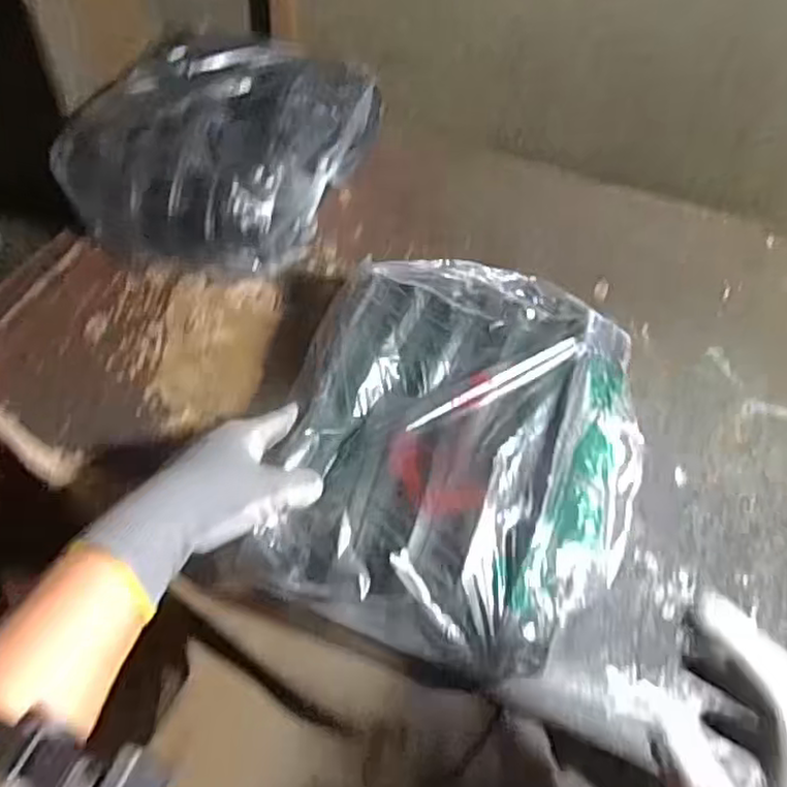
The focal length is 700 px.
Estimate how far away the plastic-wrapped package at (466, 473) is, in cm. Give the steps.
Opposite edges: (526, 274), (388, 645)
True size ≈ 27.8 cm
Size in the image = sqrt((526 - 388)^2 + (645 - 274)^2) = 396 px
Distance from the camera = focal length * true size / size in the image = 700 * 27.8 / 396 = 49.1 cm
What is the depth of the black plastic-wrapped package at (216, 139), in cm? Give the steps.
Opposite edges: (49, 150), (364, 150)
True size ≈ 32.0 cm
Size in the image = 364 - 49 = 315 px
Distance from the camera = focal length * true size / size in the image = 700 * 32.0 / 315 = 71.1 cm
